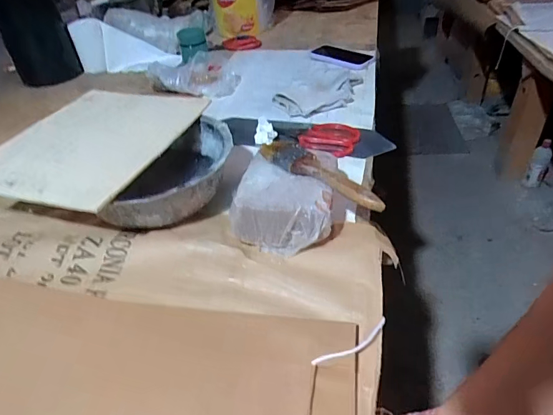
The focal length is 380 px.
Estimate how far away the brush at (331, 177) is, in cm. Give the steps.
Opposite edges: (264, 144), (384, 210)
Actual size across the view ≈ 16.3 cm
Size in the image = √((384 − 264)² + (210 − 144)²) = 137 px
Distance from the camera = focal length × actual size / size in the image = 380 × 16.3 / 137 = 45.2 cm
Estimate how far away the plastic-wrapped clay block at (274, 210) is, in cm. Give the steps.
Opposite edges: (235, 191), (329, 235)
Actual size across the view ≈ 12.7 cm
Size in the image = √((329 − 235)² + (235 − 191)²) = 104 px
Distance from the camera = focal length × actual size / size in the image = 380 × 12.7 / 104 = 46.4 cm
